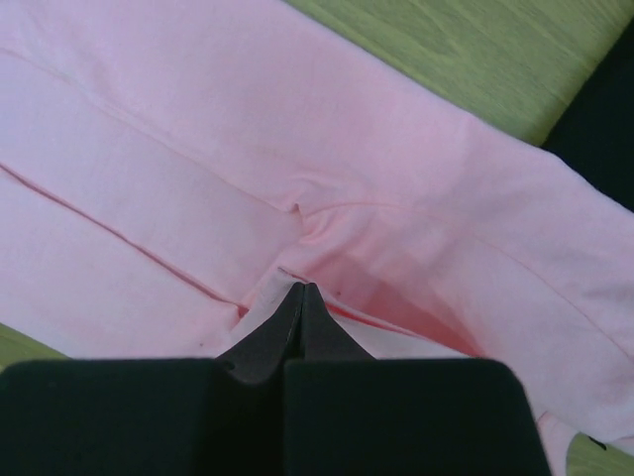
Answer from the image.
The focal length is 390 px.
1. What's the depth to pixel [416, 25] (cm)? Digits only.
19.8
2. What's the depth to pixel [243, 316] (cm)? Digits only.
24.0
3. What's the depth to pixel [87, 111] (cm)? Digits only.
21.8
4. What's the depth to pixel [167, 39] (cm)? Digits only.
20.4
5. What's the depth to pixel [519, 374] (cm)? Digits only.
19.2
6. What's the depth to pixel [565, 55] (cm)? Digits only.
19.8
